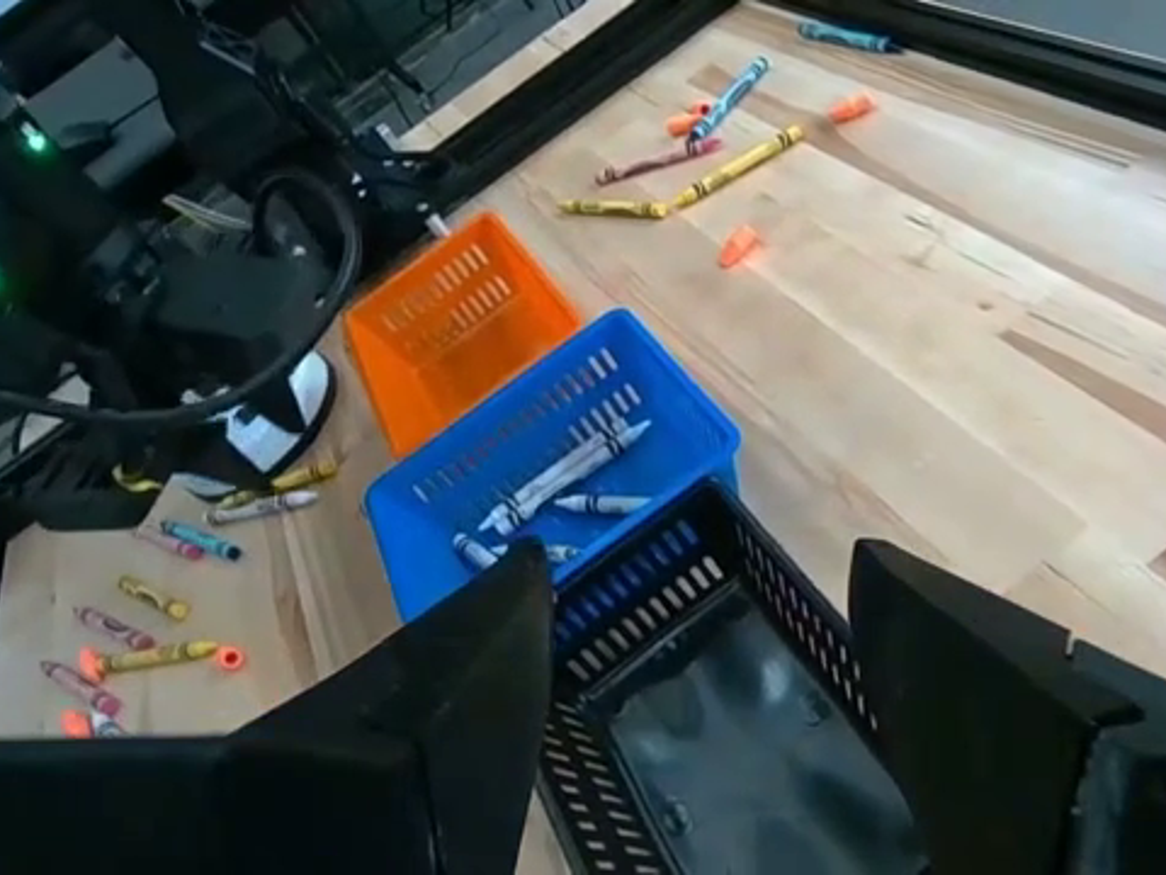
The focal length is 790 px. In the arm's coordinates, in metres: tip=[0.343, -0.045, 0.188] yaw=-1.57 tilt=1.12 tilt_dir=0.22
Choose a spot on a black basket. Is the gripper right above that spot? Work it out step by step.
Black basket: at (759, 730)
Where the gripper would land: (935, 874)
Gap right in the picture ≈ -0.051 m
Gap up in the picture ≈ 0.053 m
Picture right, in the arm's axes = (cos(yaw), sin(yaw)) = (cos(-1.57), sin(-1.57)) = (0.001, -1.000)
Picture up, in the arm's axes = (-sin(yaw), cos(yaw)) = (1.000, 0.001)
Move = gap right · picture right + gap up · picture up = -0.051 · (0.001, -1.000) + 0.053 · (1.000, 0.001) = (0.053, 0.051) m
Goal = tip + move = (0.343, -0.045) + (0.053, 0.051) = (0.396, 0.006) m
Length of the move = √(0.053² + 0.051²) = 0.074 m
Lined up (within 0.02 m)? 0.074 ≥ 0.02, so no
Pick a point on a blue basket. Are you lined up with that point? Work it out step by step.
Blue basket: at (552, 475)
Where the gripper would land: (935, 874)
Gap right in the picture ≈ -0.140 m
Gap up in the picture ≈ 0.189 m
Picture right, in the arm's axes = (cos(yaw), sin(yaw)) = (cos(-1.57), sin(-1.57)) = (0.001, -1.000)
Picture up, in the arm's axes = (-sin(yaw), cos(yaw)) = (1.000, 0.001)
Move = gap right · picture right + gap up · picture up = -0.140 · (0.001, -1.000) + 0.189 · (1.000, 0.001) = (0.189, 0.140) m
Goal = tip + move = (0.343, -0.045) + (0.189, 0.140) = (0.532, 0.095) m
Length of the move = √(0.189² + 0.140²) = 0.235 m
Lined up (within 0.02 m)? 0.235 ≥ 0.02, so no
